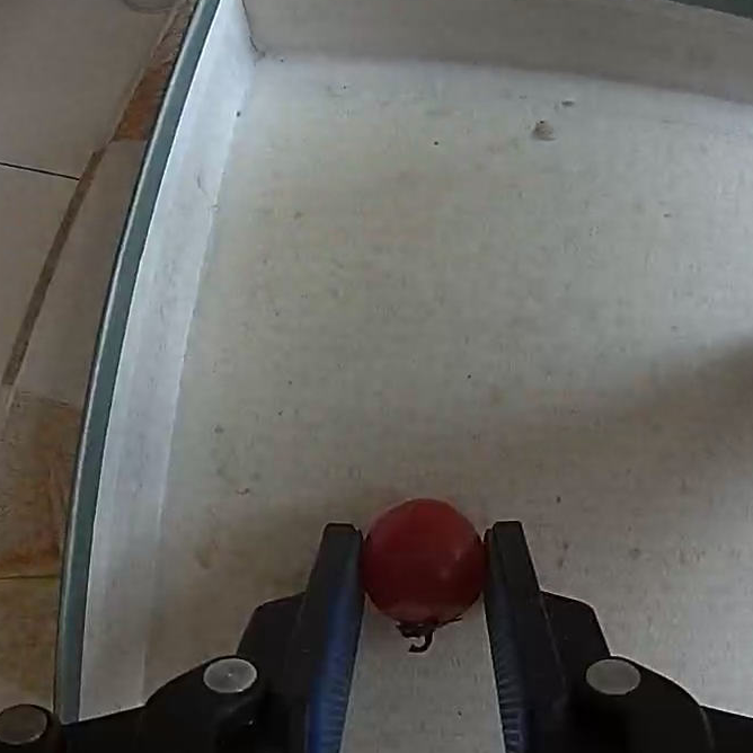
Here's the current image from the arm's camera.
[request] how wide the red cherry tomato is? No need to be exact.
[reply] 2cm
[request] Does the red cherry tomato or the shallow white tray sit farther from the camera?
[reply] the shallow white tray
